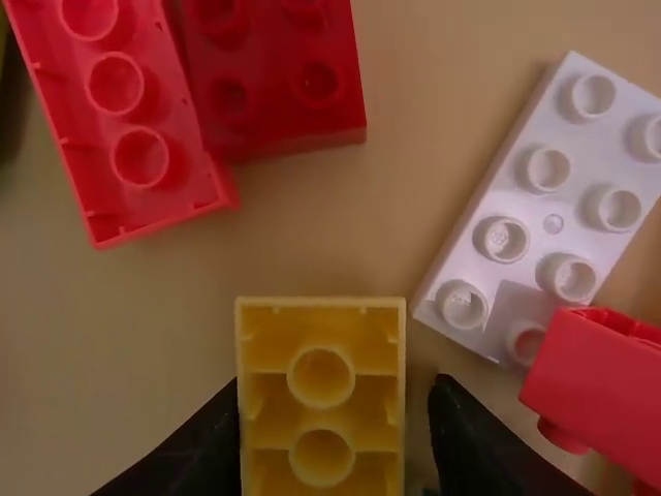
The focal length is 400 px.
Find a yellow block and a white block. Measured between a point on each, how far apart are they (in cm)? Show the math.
Yellow block: pixel (321, 399), depth ≈ 7.4 cm
White block: pixel (558, 207), depth ≈ 8.6 cm
Offset across the image ≈ 6.2 cm
Depth offset = 8.6 - 7.4 = 1.2 cm
Straight-line distance = √(offset across the image² + depth offset²) = √(6.2² + 1.2²) = 6.3 cm
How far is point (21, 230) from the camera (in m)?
0.103
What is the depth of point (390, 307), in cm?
7.6
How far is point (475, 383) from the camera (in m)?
0.098
